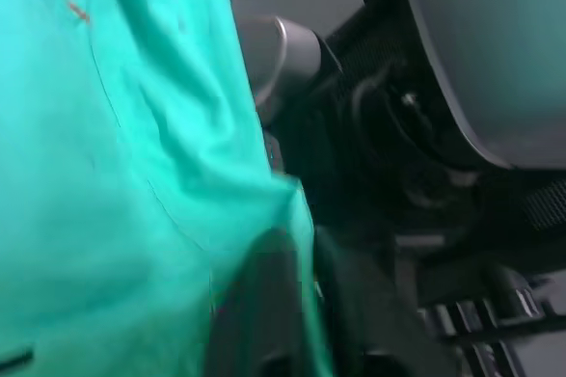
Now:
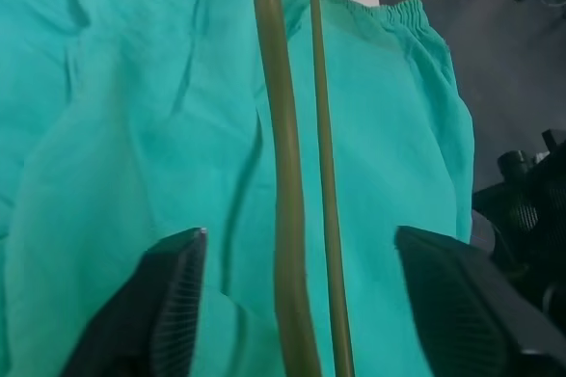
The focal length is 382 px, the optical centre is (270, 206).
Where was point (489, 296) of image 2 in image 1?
on the gripper
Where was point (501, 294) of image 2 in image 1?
on the gripper
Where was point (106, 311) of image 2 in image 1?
on the gripper
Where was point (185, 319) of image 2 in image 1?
on the gripper
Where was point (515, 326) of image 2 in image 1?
on the gripper
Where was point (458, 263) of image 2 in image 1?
on the gripper
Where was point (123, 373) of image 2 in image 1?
on the gripper
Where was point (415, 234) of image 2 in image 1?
on the gripper
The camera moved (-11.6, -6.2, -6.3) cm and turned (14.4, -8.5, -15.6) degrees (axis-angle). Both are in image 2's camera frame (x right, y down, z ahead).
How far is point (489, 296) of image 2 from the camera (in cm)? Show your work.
Same point in image 1: it moves with the camera, so can't triangulate
Estimated depth ≈ 6.7 cm
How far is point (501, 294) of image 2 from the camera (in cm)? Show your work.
Same point in image 1: it moves with the camera, so can't triangulate
Estimated depth ≈ 6.8 cm
